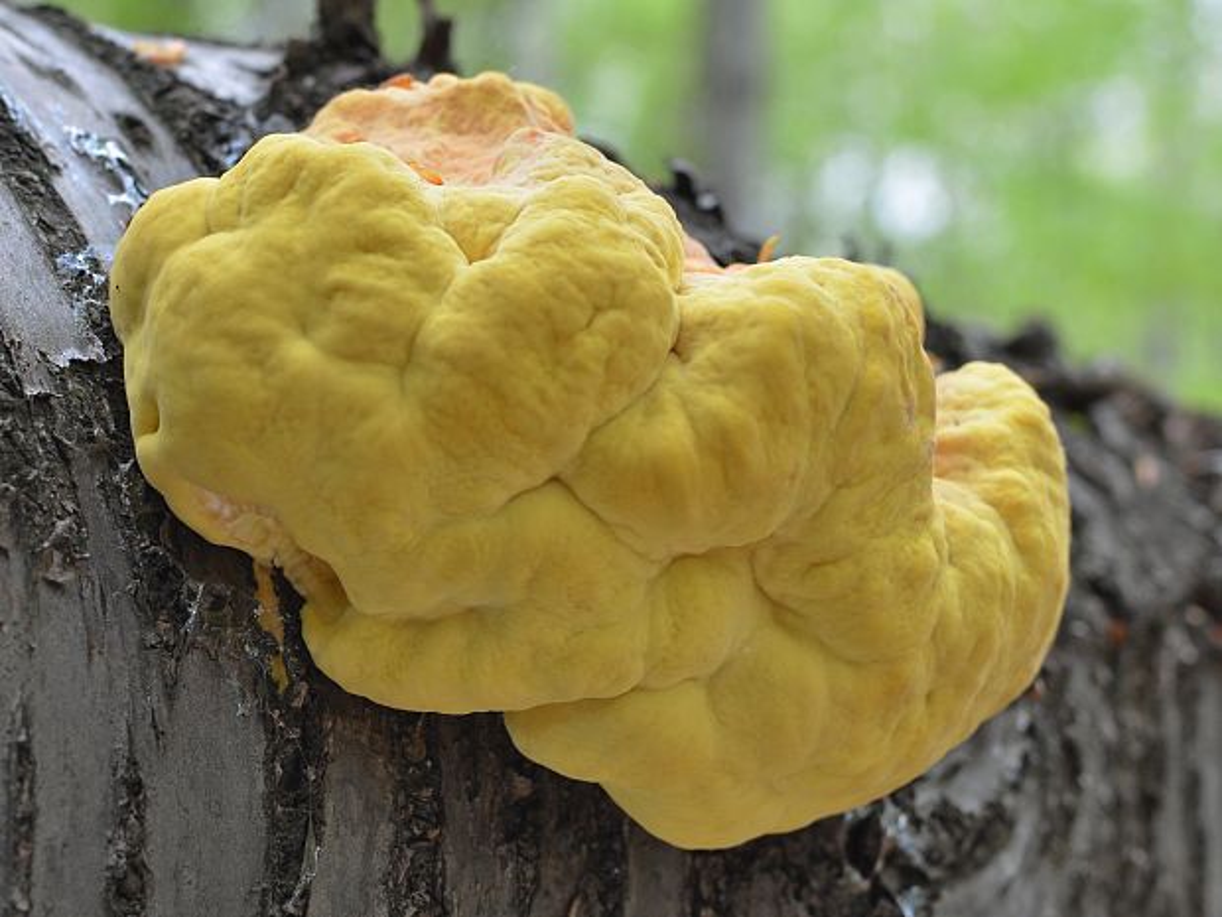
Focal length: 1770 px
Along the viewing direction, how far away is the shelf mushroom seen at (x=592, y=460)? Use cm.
36.6 cm.
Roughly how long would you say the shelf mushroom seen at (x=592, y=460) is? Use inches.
8.3 in.
